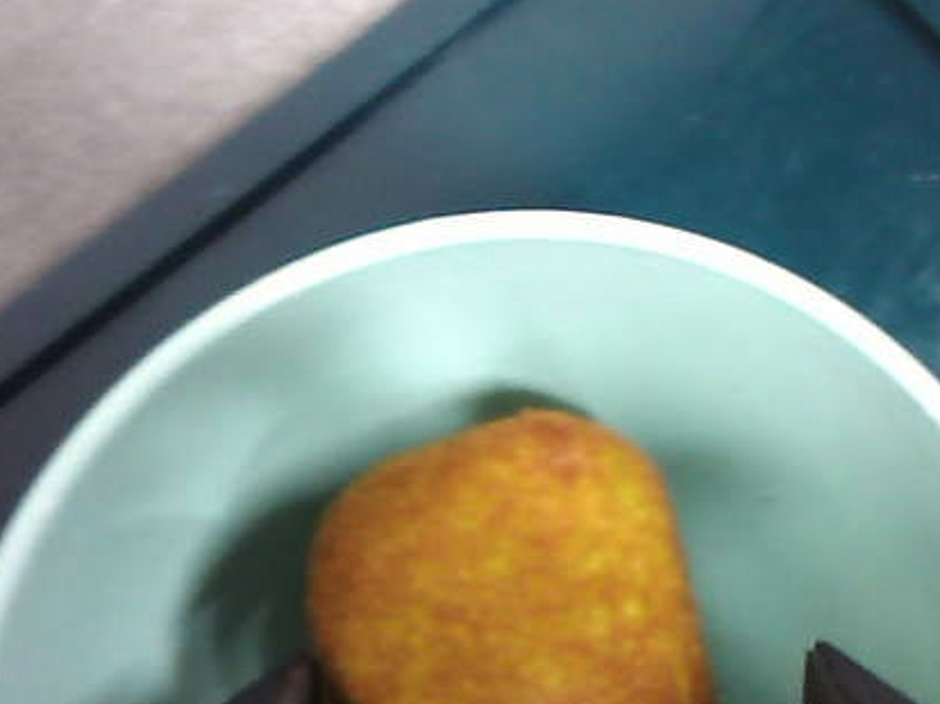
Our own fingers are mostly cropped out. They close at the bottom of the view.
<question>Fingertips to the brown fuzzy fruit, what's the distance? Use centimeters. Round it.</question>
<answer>1</answer>
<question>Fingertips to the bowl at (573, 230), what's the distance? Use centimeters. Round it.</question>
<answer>5</answer>
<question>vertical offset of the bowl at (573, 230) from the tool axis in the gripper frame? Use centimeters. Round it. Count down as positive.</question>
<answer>-5</answer>
